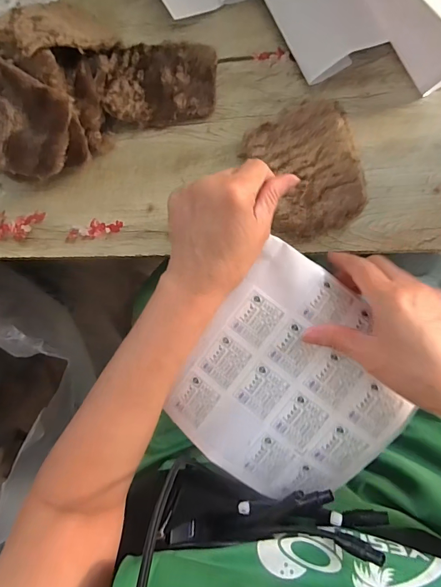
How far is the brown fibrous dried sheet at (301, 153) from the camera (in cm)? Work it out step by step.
Edges: (283, 110), (337, 230)
True size: about 13.3 cm
Size in pixels = sqrt((337 - 283)^2 + (230 - 110)^2) = 132 px
Focal length: about 380 px
Distance = focal length * true size / size in pixels = 380 * 13.3 / 132 = 38.3 cm
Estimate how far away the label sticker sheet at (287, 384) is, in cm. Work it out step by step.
Edges: (361, 297), (234, 477)
True size: about 18.8 cm
Size in pixels = sqrt((361 - 234)^2 + (477 - 297)^2) = 220 px
Distance = focal length * true size / size in pixels = 380 * 18.8 / 220 = 32.5 cm
